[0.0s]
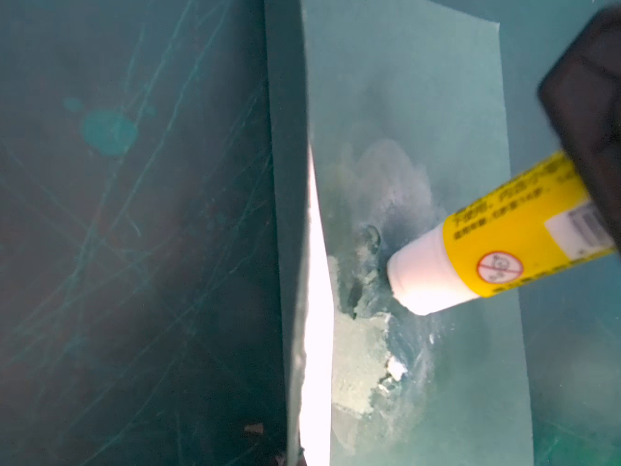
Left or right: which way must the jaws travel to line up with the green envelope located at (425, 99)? Aligning the TCP with the green envelope located at (425, 99) requires a shift to the right.
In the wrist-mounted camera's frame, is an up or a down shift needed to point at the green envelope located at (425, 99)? To aim directly at the green envelope located at (425, 99), the end effector must shift, in its own camera frame, up.
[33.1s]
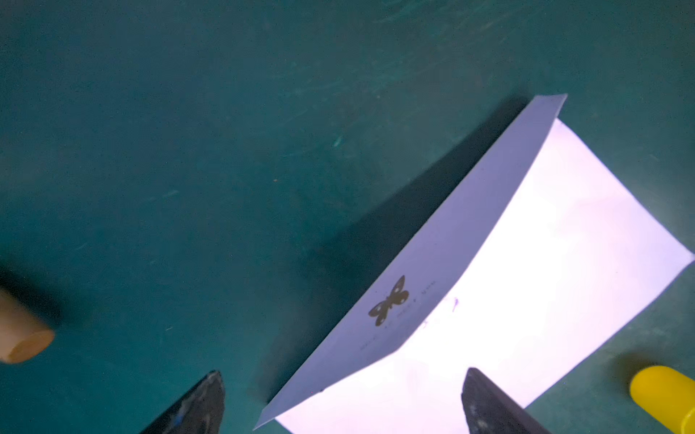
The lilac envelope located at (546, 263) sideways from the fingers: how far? The lateral offset of the lilac envelope located at (546, 263) from the gripper fingertips is 10.6 cm right.
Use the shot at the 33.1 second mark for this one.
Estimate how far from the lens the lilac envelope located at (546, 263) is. The distance between the lens and the lilac envelope located at (546, 263) is 12.7 cm.
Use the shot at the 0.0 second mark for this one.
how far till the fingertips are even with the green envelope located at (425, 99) Depth-wise, along the approach, the green envelope located at (425, 99) lies in front of the fingers by 7.3 cm.
